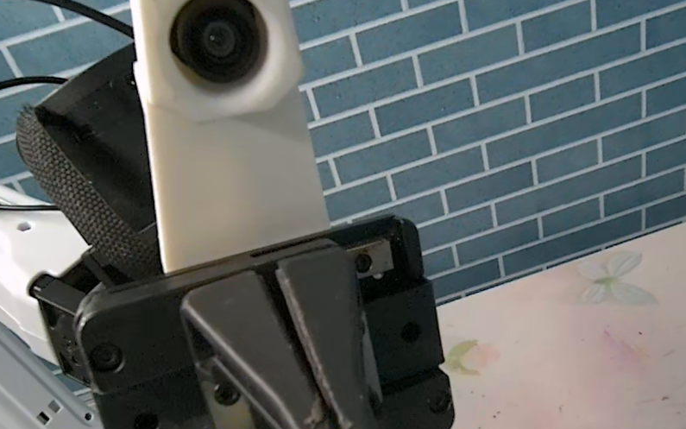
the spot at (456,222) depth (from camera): 77.7cm
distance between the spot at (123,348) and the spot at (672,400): 55.8cm
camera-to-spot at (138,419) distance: 14.6cm
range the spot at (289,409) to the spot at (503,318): 62.7cm
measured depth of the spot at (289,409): 11.6cm
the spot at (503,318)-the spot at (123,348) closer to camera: The spot at (123,348)
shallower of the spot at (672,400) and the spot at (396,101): The spot at (672,400)
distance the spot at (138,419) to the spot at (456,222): 66.5cm
